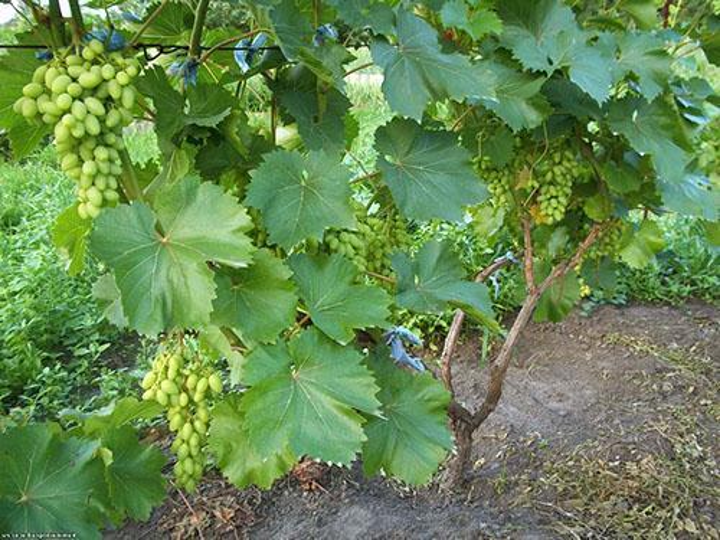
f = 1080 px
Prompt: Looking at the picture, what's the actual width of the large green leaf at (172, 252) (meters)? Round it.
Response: around 0.18 m

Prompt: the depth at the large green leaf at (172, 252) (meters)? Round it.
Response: around 1.31 m

